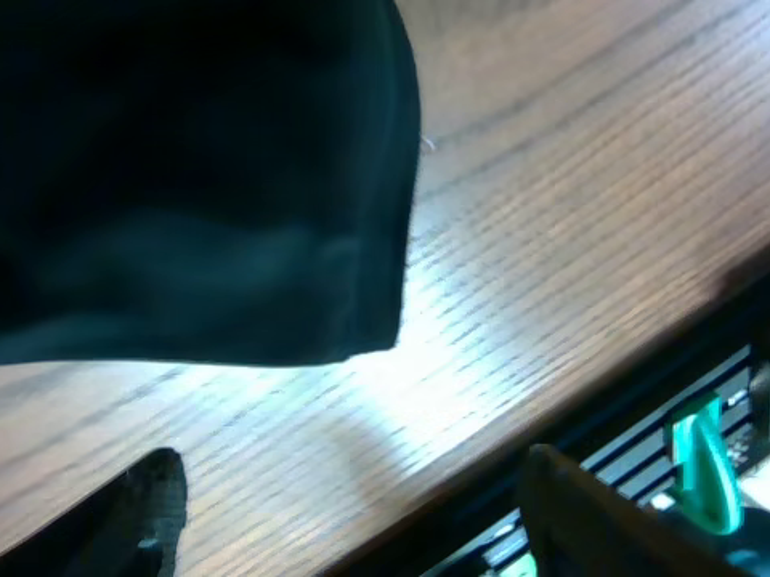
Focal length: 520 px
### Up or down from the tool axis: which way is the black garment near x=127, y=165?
up

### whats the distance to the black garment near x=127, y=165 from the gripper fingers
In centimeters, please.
7.7

